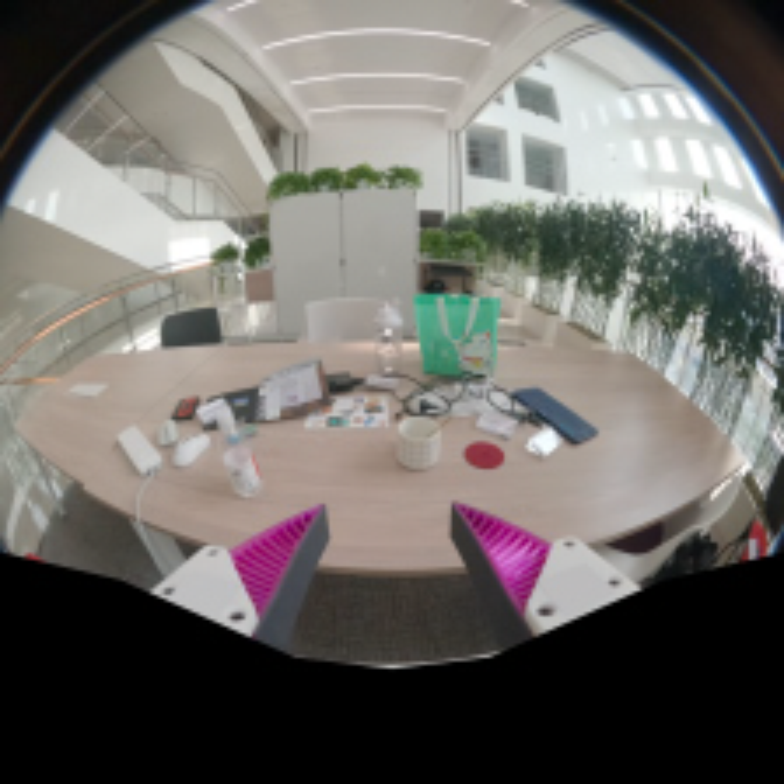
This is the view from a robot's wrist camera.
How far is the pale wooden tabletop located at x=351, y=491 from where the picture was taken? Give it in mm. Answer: It's about 545 mm away.
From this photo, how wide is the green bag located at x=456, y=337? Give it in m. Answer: Something like 0.240 m.
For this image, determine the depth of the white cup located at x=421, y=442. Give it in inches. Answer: Around 22.7 in.
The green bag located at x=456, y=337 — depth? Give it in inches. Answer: The depth is 35.9 in.
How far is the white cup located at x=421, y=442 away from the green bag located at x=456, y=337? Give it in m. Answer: About 0.447 m apart.
